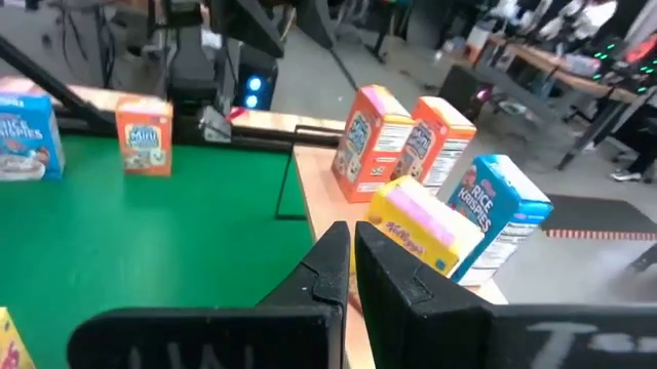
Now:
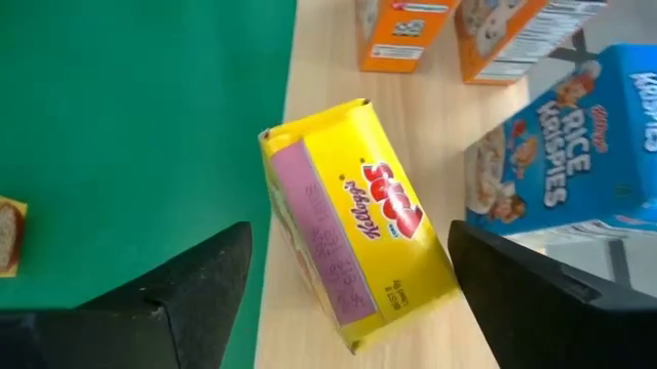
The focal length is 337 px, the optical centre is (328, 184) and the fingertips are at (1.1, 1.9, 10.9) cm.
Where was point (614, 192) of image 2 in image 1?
[507, 206]
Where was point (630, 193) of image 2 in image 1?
[512, 202]
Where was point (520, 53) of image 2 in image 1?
[433, 180]
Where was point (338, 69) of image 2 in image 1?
[336, 203]
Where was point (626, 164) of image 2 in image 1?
[506, 193]
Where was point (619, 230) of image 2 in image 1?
[521, 226]
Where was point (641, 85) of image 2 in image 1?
[494, 167]
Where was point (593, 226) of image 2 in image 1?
[508, 227]
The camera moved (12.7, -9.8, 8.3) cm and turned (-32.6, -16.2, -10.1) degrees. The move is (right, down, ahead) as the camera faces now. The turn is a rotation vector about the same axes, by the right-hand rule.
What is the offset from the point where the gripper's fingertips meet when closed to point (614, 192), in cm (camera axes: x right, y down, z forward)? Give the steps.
Same point in image 1: (507, 206)
Lens distortion: small
Corrected for the turn = (507, 206) rotated by (32.6, 16.2, 10.1) degrees = (702, 35)
Disparity in y = 35 − 192 = -157 px
Pixels from centre = 35 − 184 = -149 px
Depth = (focal length × move down − pixels from centre × move ahead) / disparity = (337 × (-9.8) − (-149) × 8.3) / (-157) = (-3302.6 − (-1236.7)) / (-157) = -2065.9 / (-157) = 13.2 cm
Right of the camera ≈ 11.4 cm
Down from the camera ≈ 0.3 cm
From the fingertips = (right, down, depth) − fingertips = (11.4, 0.3, 13.2) − (1.1, 1.9, 10.9) = (10.3, -1.6, 2.3) cm
Between the fingers? no
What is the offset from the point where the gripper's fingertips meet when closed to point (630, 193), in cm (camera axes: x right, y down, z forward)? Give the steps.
Same point in image 1: (512, 202)
Lens distortion: small
Corrected for the turn = (512, 202) rotated by (32.6, 16.2, 10.1) degrees = (714, 30)
Disparity in y = 30 − 193 = -163 px
Pixels from centre = 30 − 184 = -154 px
Depth = (focal length × move down − pixels from centre × move ahead) / disparity = (337 × (-9.8) − (-154) × 8.3) / (-163) = (-3302.6 − (-1278.2)) / (-163) = -2024.4 / (-163) = 12.4 cm
Right of the camera ≈ 11.3 cm
Down from the camera ≈ 0.3 cm
From the fingertips = (right, down, depth) − fingertips = (11.3, 0.3, 12.4) − (1.1, 1.9, 10.9) = (10.2, -1.6, 1.5) cm
Between the fingers? no
